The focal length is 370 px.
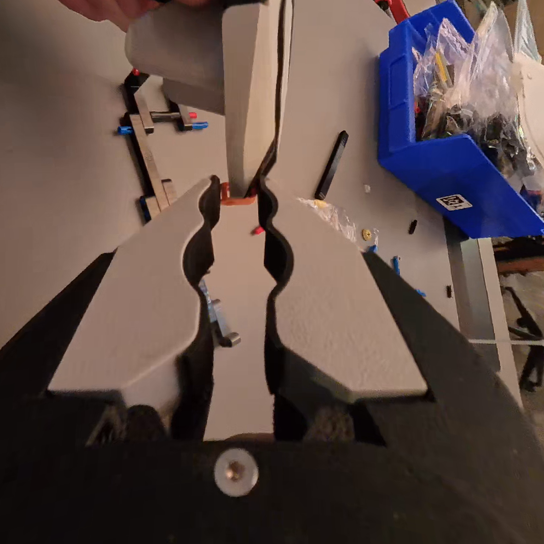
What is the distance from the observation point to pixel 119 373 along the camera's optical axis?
2.64 inches

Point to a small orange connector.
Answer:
(231, 201)

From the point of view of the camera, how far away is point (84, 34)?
21.1cm

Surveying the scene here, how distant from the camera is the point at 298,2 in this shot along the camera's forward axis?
381 mm

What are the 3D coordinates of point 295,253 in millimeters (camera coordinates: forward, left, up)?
(96, -5, 6)

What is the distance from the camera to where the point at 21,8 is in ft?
0.607

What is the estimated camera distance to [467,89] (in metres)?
0.424

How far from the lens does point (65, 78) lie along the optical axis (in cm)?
20.1

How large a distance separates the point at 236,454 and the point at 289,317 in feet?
0.097

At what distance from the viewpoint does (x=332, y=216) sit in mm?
360

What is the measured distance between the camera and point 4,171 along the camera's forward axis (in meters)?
0.176

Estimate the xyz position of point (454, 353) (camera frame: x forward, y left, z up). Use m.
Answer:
(0.076, -0.034, -0.014)
